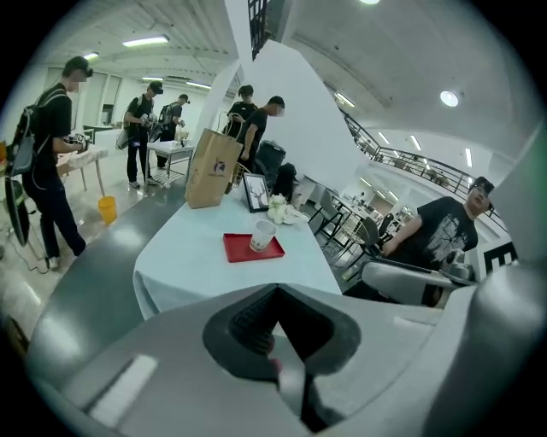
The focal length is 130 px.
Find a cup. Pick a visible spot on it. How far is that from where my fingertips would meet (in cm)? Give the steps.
Where the fingertips would meet: at (283, 279), depth ≈ 11.0 cm
Cup: at (261, 235), depth ≈ 36.1 cm
Ahead = object depth − fingertip depth = 36.1 − 11.0 = 25.1 cm
Right of the fingertips ≈ -4.4 cm
Down from the fingertips ≈ -0.8 cm
Total distance = √(ahead² + right² + down²) = √(25.1² + (-4.4)² + (-0.8)²) = 25.5 cm
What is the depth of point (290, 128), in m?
2.615
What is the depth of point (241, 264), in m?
0.343
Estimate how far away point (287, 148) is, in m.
2.833
